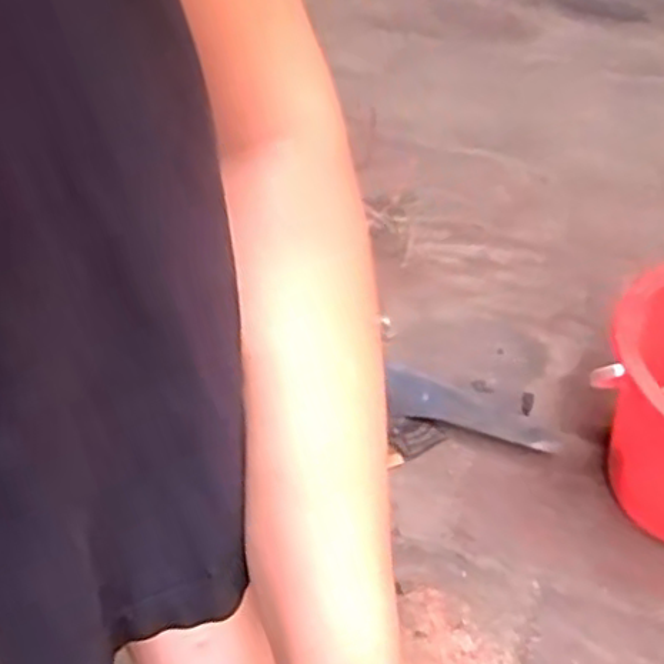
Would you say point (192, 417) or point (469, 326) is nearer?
point (192, 417)

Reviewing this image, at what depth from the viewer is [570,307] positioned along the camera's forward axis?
747 millimetres

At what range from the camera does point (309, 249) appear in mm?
305

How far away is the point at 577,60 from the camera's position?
3.590ft

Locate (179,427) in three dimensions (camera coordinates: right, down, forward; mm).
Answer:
(-48, 31, 266)

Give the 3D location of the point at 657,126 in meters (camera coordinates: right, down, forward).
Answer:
(0.362, -0.223, 0.996)

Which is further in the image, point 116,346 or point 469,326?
point 469,326

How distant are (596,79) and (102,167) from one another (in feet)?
3.161

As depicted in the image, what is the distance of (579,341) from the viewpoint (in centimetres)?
71.4

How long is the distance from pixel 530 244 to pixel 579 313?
0.325 feet

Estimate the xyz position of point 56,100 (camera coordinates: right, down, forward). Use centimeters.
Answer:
(-6.3, -5.1, 20.1)

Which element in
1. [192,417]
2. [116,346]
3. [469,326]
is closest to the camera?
[116,346]

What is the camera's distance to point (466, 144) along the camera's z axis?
2.994 ft

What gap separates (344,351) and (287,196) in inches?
2.25

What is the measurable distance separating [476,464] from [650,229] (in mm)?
363

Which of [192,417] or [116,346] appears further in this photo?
[192,417]

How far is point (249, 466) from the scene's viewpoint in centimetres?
29.7

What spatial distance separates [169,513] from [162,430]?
0.035m

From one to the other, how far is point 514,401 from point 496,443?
5.6 cm

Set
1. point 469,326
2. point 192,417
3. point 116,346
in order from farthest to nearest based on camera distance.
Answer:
point 469,326, point 192,417, point 116,346

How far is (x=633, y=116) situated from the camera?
39.67 inches

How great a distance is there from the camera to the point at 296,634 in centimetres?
27.8

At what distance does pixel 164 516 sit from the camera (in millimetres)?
281
